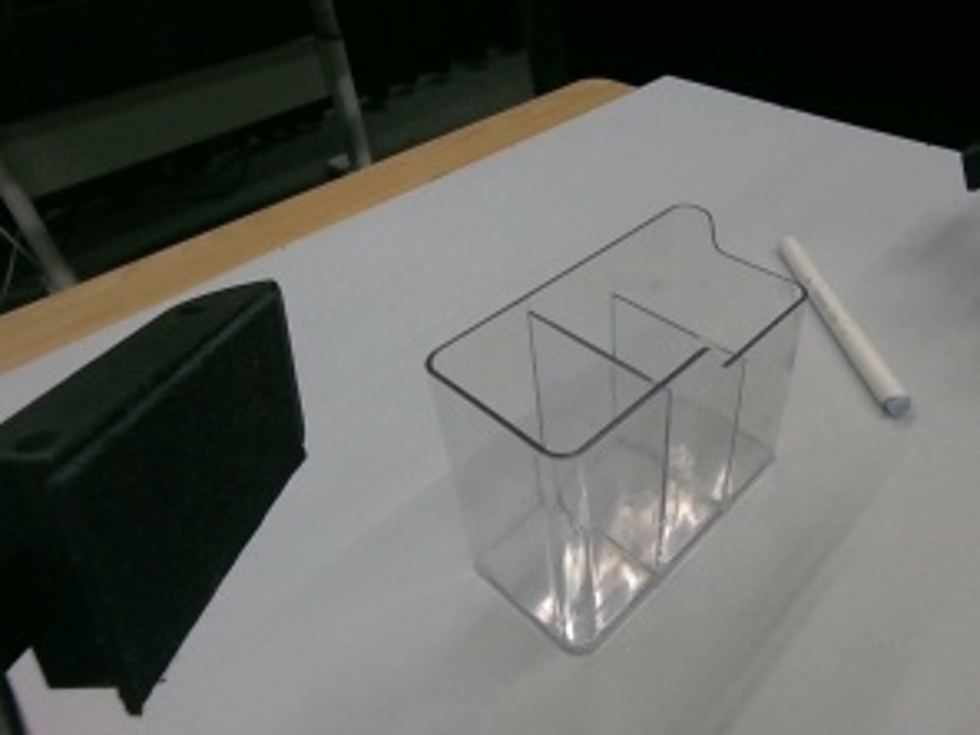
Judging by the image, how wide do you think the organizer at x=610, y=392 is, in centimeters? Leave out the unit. 14.7
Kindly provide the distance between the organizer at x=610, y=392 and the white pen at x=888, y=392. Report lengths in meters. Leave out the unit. 0.161
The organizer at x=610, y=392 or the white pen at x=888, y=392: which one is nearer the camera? organizer
